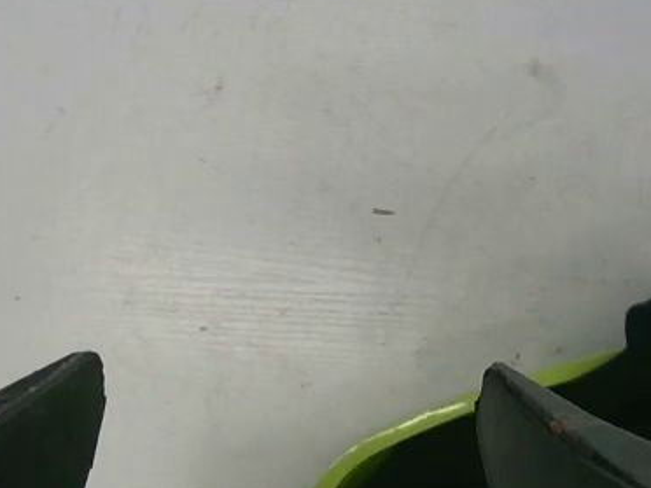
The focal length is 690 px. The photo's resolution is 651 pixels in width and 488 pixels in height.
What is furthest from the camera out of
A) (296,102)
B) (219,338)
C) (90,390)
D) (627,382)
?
(296,102)

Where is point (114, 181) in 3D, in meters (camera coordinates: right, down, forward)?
(-0.125, -0.037, 0.407)

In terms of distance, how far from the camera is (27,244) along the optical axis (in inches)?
15.73

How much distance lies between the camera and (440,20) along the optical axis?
429mm

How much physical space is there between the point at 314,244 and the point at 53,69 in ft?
0.631

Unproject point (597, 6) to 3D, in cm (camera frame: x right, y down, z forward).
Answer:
(16.5, -14.4, 43.1)

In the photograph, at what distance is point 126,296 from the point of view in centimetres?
39.4

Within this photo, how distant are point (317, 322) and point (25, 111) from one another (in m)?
0.218

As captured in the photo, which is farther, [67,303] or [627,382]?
[67,303]

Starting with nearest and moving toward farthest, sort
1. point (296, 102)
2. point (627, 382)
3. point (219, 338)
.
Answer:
point (627, 382)
point (219, 338)
point (296, 102)

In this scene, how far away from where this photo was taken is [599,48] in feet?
1.396

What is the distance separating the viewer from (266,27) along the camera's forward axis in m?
0.427

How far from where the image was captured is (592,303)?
0.394 m

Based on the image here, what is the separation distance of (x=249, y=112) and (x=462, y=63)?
13.1cm

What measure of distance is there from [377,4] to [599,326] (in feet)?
0.763

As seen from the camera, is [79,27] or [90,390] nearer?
[90,390]

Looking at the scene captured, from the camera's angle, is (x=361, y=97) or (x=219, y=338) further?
(x=361, y=97)

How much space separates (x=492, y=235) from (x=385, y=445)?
156mm

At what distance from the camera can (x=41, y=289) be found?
0.394 meters

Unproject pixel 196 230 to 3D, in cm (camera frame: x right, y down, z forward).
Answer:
(-7.5, -0.8, 40.2)

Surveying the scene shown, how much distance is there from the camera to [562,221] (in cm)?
40.4

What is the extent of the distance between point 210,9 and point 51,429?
358mm

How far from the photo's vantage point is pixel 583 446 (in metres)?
0.093
